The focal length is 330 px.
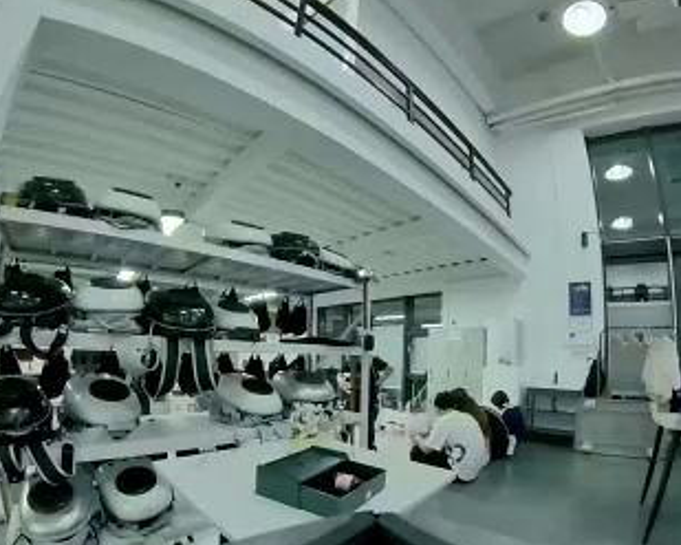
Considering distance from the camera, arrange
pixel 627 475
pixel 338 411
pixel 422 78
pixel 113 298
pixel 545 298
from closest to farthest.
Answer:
pixel 113 298 < pixel 338 411 < pixel 627 475 < pixel 422 78 < pixel 545 298

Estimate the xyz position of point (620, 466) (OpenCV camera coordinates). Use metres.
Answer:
(2.917, 1.893, 2.375)

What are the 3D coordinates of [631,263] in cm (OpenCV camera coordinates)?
(396.8, -30.6, 369.4)

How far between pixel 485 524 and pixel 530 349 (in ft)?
9.79

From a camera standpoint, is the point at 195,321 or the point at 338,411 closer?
the point at 195,321

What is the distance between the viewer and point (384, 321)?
6500mm

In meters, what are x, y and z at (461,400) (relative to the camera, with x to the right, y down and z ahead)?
(1.190, 1.232, 2.959)

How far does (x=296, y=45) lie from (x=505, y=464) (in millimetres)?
3953

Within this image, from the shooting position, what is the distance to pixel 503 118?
191.18 inches

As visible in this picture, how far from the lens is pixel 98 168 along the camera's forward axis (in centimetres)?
261.9

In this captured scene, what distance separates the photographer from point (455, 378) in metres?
4.44

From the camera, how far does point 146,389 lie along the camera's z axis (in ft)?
3.85

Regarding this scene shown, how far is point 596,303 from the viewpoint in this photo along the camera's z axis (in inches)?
144.08

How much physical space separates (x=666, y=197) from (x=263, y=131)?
5127 mm

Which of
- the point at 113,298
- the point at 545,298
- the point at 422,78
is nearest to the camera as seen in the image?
the point at 113,298

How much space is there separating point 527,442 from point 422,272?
315.6 cm

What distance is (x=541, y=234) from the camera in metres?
4.38

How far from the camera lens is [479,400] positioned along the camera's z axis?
4.13m

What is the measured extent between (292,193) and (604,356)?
4244mm

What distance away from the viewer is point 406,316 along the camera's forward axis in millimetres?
6196

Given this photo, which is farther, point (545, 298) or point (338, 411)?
point (545, 298)

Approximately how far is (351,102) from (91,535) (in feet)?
8.52
